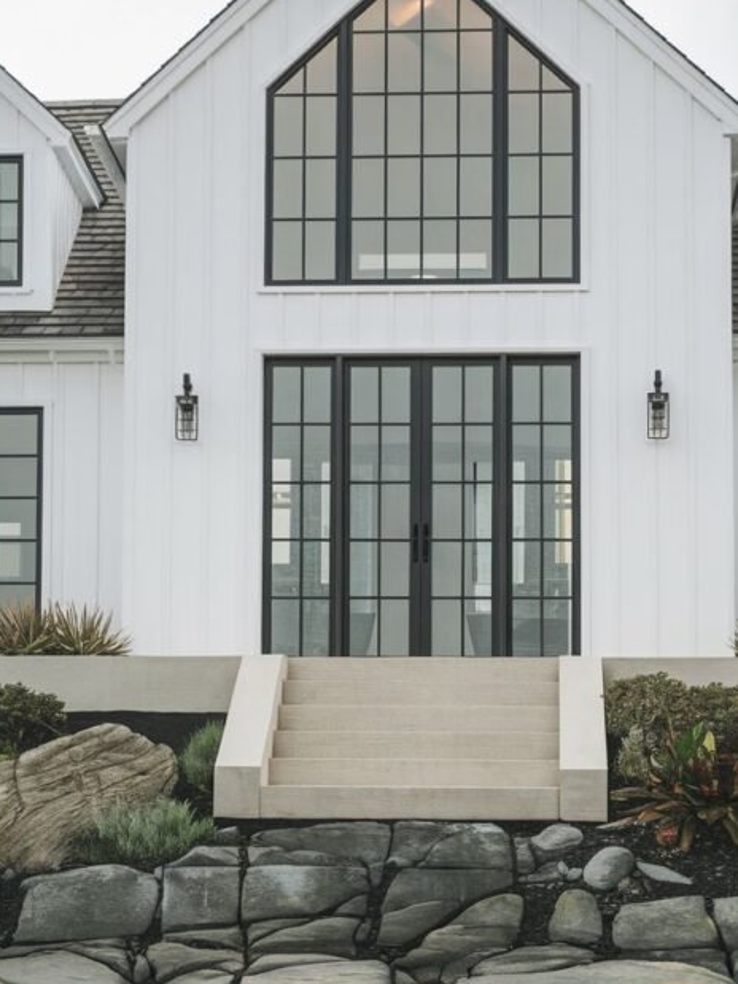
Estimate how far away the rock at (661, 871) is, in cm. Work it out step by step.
Edges: (636, 867), (693, 882)
Real span ≈ 39.5 cm
Span in pixels = sqrt((693 - 636)^2 + (882 - 867)^2) = 59 px
Focal length ≈ 1630 px
Depth = focal length * real span / span in pixels = 1630 * 39.5 / 59 = 1091.3 cm
